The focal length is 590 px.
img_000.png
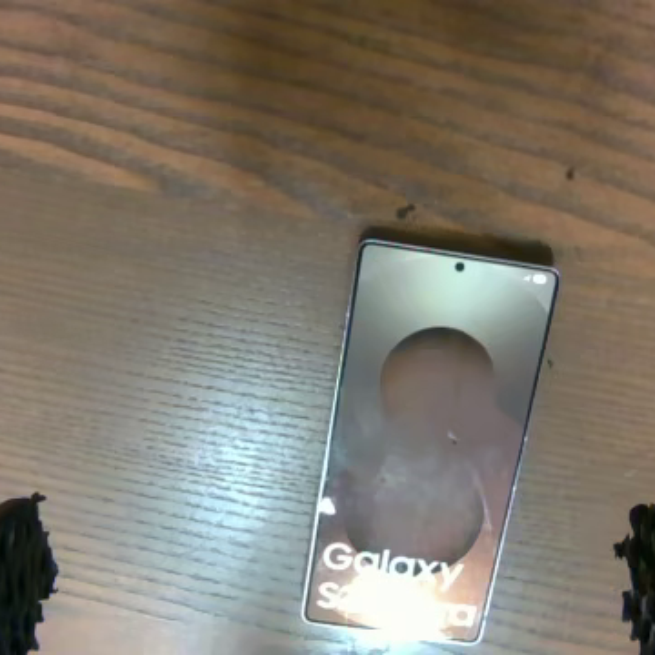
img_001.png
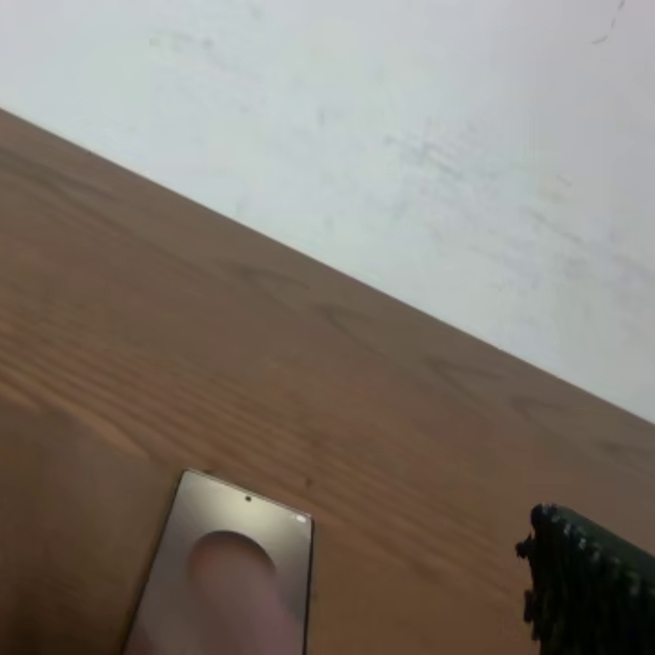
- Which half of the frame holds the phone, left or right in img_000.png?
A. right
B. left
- A
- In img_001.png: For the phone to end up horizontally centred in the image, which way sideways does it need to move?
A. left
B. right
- B
